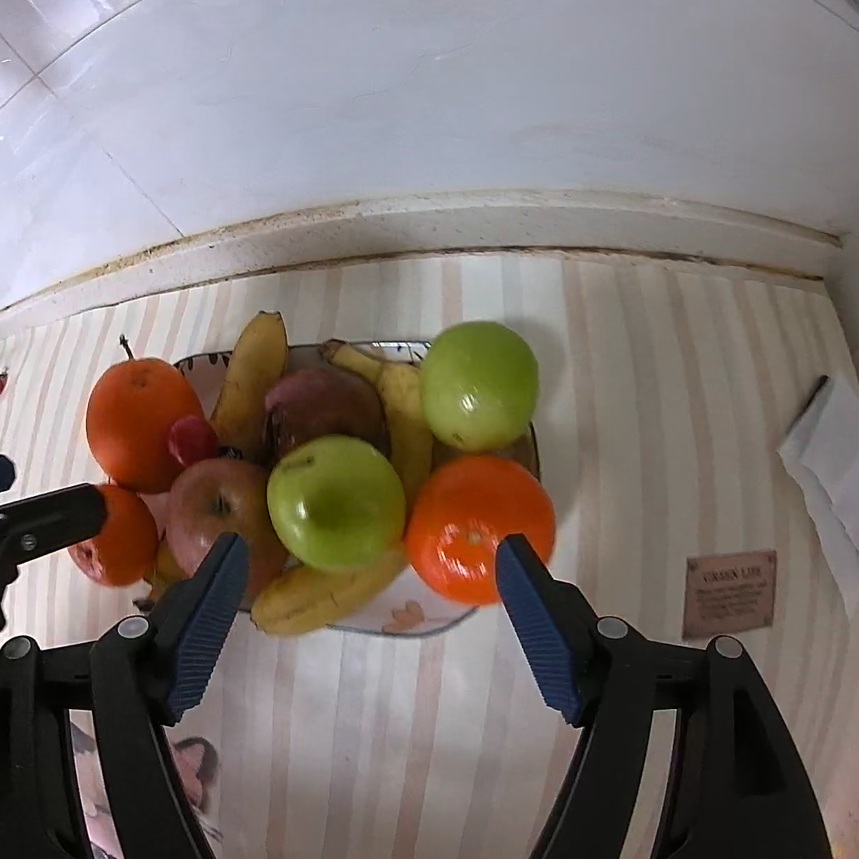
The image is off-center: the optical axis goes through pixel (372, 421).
Prompt: What translation vector, in centimeters, points from the camera to the green apple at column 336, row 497? Axes: x right, y down, z forward.
Response: (-1.2, 2.6, 16.1)

